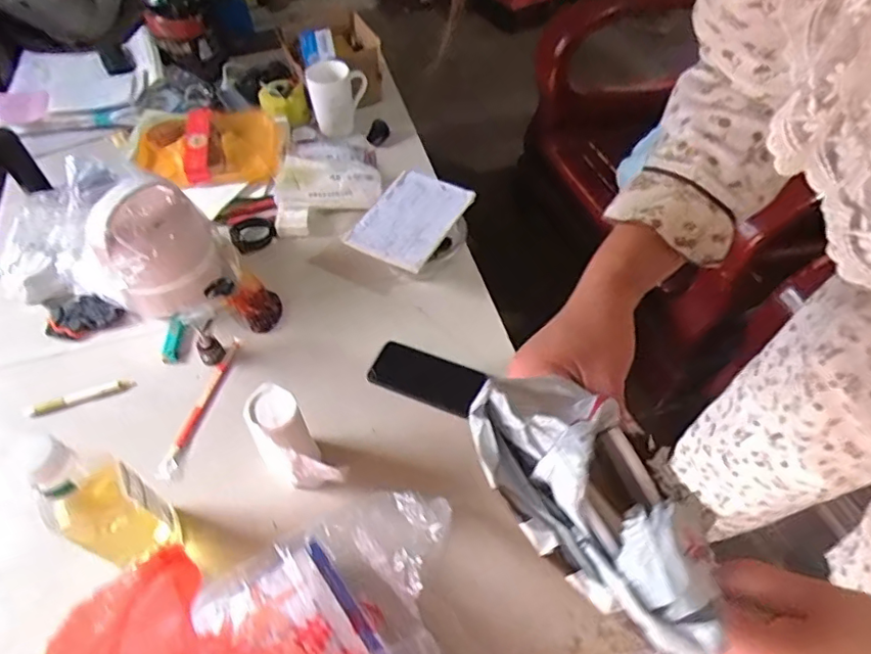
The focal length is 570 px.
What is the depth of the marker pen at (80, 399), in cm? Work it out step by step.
Edges: (25, 414), (134, 381)
True size across the view ≈ 15.3 cm
Apparent size = sqrt((134 - 25)^2 + (414 - 381)^2) = 114 px
Distance = focal length * true size / apparent size = 570 * 15.3 / 114 = 76.5 cm
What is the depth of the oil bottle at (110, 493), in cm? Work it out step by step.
Edges: (17, 453), (182, 542)
True size across the view ≈ 18.4 cm
Apparent size = sqrt((182 - 17)^2 + (542 - 453)^2) = 187 px
Distance = focal length * true size / apparent size = 570 * 18.4 / 187 = 56.1 cm
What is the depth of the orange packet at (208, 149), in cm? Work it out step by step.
Edges: (132, 152), (284, 142)
True size across the view ≈ 26.6 cm
Apparent size = sqrt((284 - 132)^2 + (152 - 142)^2) = 152 px
Distance = focal length * true size / apparent size = 570 * 26.6 / 152 = 99.8 cm
